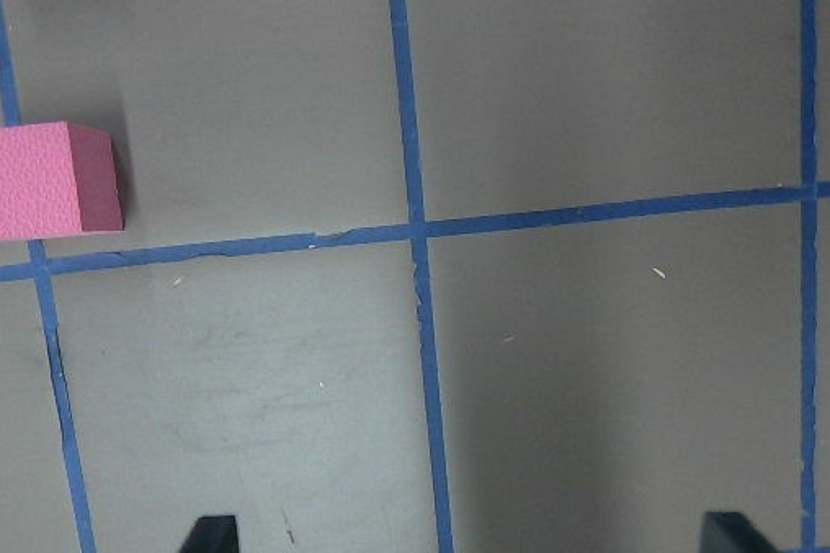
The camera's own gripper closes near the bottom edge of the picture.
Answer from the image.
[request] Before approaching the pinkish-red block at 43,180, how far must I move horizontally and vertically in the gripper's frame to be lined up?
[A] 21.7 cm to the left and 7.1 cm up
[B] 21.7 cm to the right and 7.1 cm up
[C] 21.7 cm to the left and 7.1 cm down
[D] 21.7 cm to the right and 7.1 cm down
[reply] A
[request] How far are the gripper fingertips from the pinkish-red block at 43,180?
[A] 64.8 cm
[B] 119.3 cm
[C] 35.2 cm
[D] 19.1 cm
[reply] C
